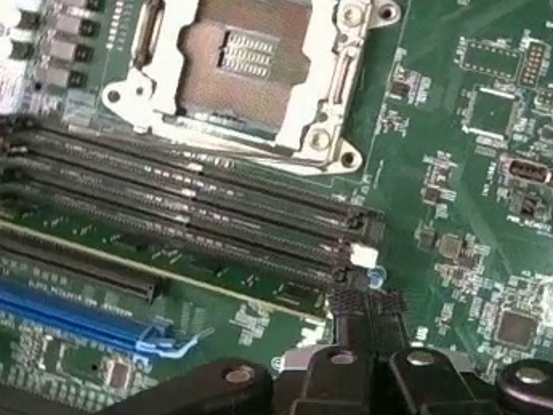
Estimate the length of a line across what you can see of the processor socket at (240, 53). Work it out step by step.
True size ≈ 8.4 cm
Endpoints: (136, 28), (354, 81)
Apparent size = sqrt((354 - 136)^2 + (81 - 28)^2) = 224 px
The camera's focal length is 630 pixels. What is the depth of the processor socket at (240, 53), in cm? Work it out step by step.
Distance from the camera = focal length * true size / apparent size = 630 * 8.4 / 224 = 23.6 cm
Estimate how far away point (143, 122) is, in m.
0.242
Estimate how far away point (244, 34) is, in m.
0.236
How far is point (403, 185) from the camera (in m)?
0.233
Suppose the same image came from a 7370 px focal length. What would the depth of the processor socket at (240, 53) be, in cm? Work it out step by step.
Distance from the camera = focal length * true size / apparent size = 7370 * 8.4 / 224 = 276.4 cm
